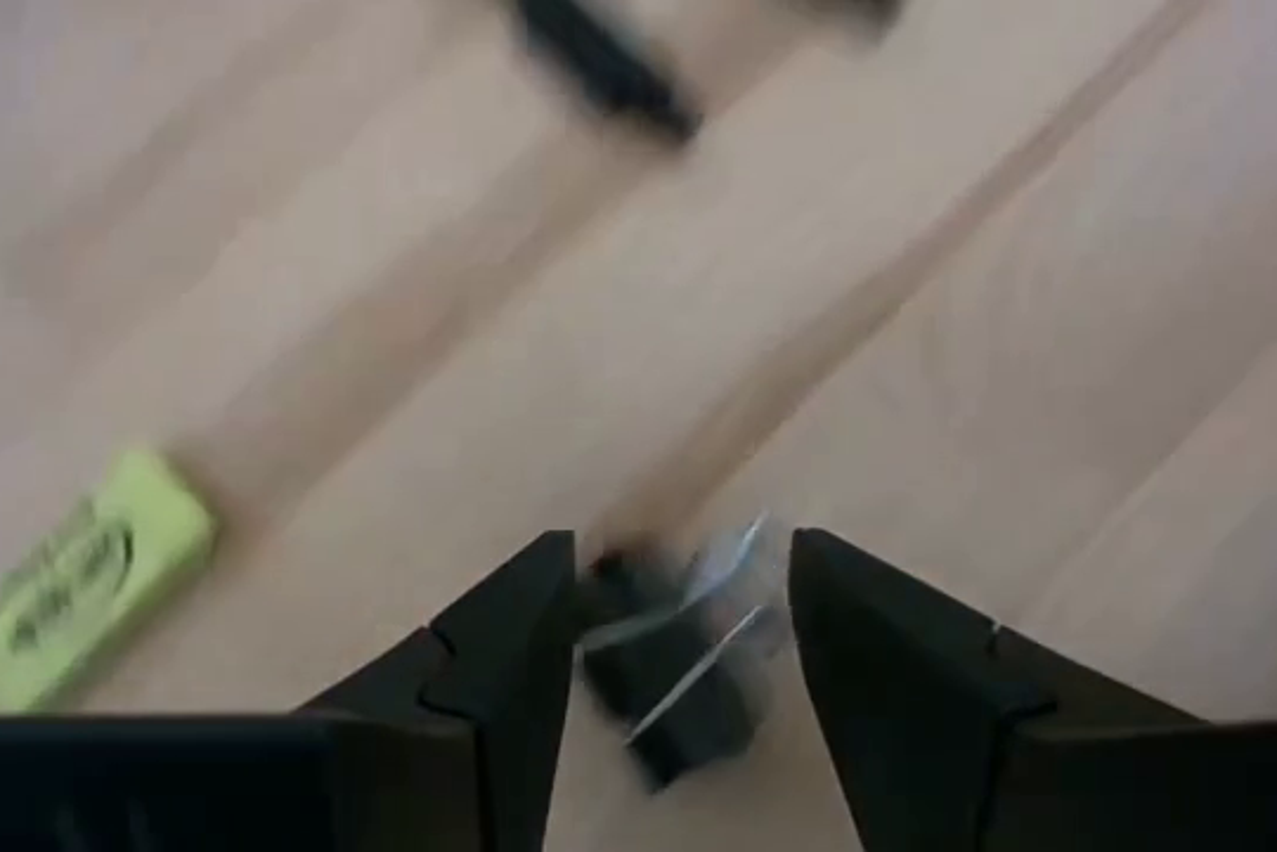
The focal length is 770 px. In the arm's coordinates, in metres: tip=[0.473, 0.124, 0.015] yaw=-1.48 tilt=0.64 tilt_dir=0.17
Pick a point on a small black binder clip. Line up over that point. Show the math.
Small black binder clip: pixel (660, 675)
Where the gripper would land: (678, 567)
Gap right in the image ≈ -0.003 m
Gap up in the image ≈ -0.016 m
Image right, in the arm's axes = (cos(yaw), sin(yaw)) = (cos(-1.48), sin(-1.48)) = (0.091, -0.996)
Image up, in the arm's axes = (-sin(yaw), cos(yaw)) = (0.996, 0.091)
Move = gap right × image right + gap up × image up = -0.003 × (0.091, -0.996) + (-0.016) × (0.996, 0.091) = (-0.016, 0.002) m
Target = tip + move = (0.473, 0.124) + (-0.016, 0.002) = (0.457, 0.126) m
Length of the move = √((-0.016)² + 0.002²) = 0.016 m
Already lined up (within 0.02 m)? 0.016 < 0.02, so yes
